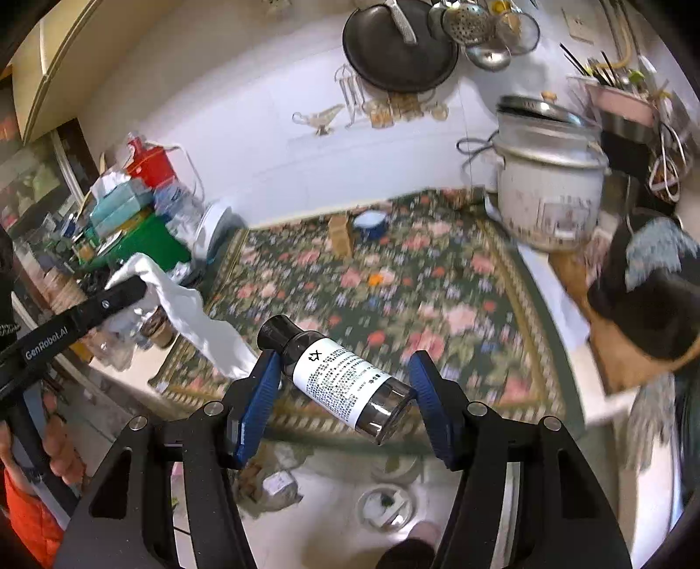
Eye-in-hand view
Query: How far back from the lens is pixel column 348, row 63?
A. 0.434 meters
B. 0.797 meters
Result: A.
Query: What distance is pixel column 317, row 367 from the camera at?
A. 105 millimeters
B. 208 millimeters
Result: A.
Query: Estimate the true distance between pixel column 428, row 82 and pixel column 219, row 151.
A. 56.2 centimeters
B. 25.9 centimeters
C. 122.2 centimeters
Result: A.
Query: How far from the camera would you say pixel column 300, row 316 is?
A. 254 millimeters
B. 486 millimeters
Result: B.
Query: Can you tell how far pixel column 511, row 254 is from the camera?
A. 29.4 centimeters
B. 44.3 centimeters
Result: B.
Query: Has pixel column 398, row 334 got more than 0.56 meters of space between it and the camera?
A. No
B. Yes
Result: A.
